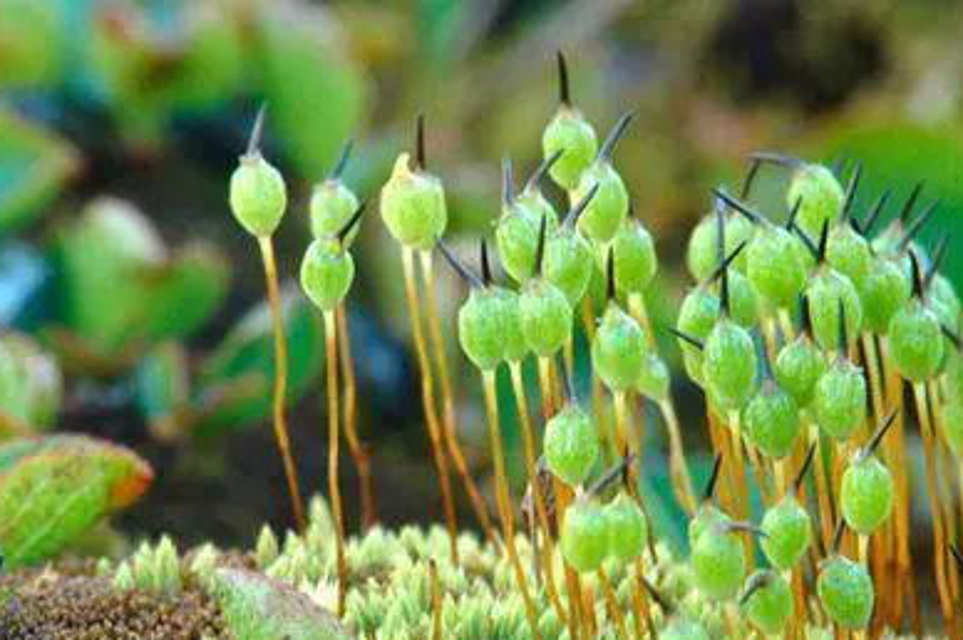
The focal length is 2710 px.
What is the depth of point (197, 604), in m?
0.106
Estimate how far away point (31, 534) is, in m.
0.109
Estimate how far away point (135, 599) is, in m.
0.105
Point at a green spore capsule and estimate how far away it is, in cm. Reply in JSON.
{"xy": [413, 207], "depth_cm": 9.7}
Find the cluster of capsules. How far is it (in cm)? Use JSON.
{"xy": [775, 427], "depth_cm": 9.4}
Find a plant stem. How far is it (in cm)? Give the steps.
Location: (281, 380)
Edges: (266, 236), (301, 534)
Apparent size = √((301 − 266)² + (534 − 236)²) = 300 px
Actual size ≈ 1.2 cm
Depth = focal length × actual size ÷ apparent size = 2710 × 1.2 ÷ 300 = 10.8 cm
